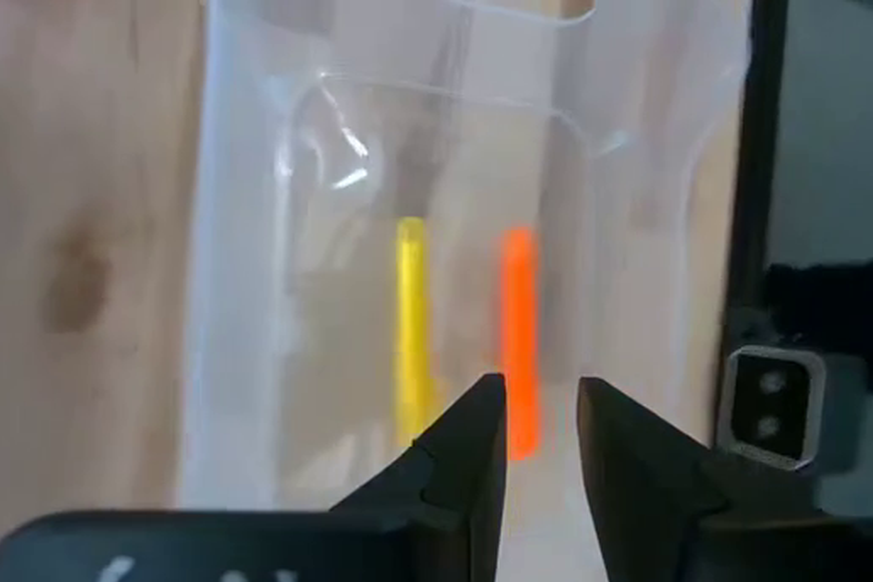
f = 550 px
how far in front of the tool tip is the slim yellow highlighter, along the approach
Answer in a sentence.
For the fingertips to be even with the slim yellow highlighter, the arm must advance 8.3 centimeters.

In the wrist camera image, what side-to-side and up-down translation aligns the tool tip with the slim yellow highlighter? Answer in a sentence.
In the wrist camera view, aligning the jaws with the slim yellow highlighter takes a move of 4.2 centimeters left and 4.9 centimeters down.

